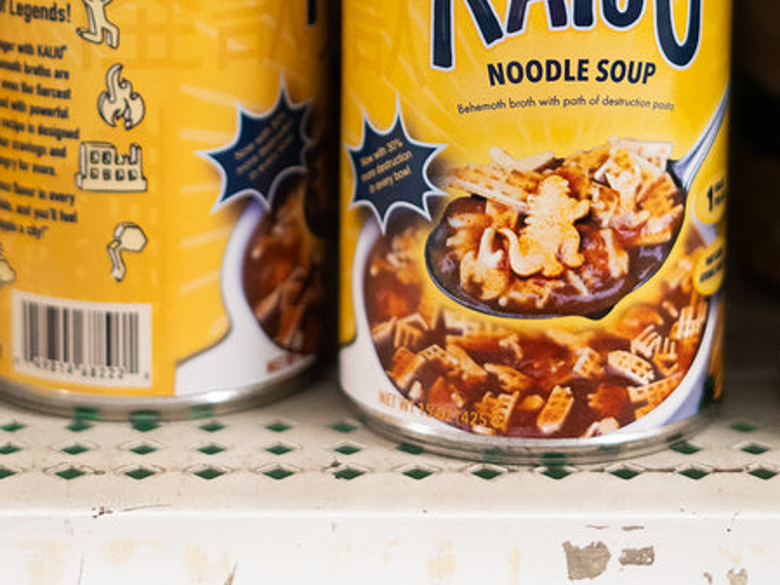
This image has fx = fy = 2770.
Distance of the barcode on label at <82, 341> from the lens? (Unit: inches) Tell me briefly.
Depth: 21.4 inches.
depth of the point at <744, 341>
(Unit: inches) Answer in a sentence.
It's roughly 23.3 inches from the lens.
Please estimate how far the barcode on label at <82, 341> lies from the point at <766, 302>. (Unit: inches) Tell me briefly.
Roughly 6.3 inches in a straight line.
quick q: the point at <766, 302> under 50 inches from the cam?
yes
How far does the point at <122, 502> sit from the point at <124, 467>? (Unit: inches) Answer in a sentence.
I get 0.6 inches.
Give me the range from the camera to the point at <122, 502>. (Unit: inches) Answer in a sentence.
The camera is 20.2 inches from the point at <122, 502>.
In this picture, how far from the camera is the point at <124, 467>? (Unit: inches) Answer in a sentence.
It's about 20.8 inches away.
